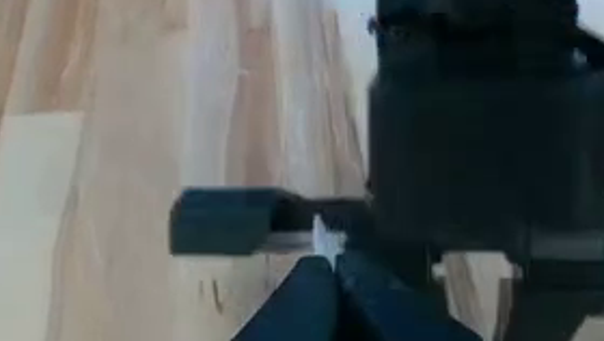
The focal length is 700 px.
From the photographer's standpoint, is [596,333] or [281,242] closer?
[281,242]

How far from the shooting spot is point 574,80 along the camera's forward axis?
147 millimetres

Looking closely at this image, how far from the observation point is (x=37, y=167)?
1.004 ft

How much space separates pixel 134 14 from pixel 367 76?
12.9cm

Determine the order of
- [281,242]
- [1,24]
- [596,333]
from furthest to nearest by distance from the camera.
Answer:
[1,24], [596,333], [281,242]

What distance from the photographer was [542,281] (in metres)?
0.192

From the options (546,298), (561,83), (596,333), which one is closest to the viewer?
(561,83)

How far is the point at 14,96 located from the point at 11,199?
6.3cm

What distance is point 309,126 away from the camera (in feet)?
1.052

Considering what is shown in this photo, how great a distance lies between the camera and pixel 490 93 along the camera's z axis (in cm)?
15.2

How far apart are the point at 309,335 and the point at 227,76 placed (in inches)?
10.77

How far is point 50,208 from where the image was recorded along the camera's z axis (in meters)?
0.294

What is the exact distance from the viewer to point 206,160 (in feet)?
1.014

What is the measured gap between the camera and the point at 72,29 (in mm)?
359

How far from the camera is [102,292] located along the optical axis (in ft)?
0.887

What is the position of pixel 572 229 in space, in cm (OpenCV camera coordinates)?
(5.8, 1.3, 15.5)

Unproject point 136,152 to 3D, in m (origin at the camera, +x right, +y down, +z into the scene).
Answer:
(-0.075, -0.008, 0.311)

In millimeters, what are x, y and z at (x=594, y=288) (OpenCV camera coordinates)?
(77, 31, 190)

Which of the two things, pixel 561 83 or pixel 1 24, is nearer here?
pixel 561 83

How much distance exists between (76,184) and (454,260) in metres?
0.162

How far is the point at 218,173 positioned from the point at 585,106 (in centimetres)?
18.5

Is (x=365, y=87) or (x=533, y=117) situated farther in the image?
(x=365, y=87)

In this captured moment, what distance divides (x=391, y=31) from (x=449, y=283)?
11.8 cm
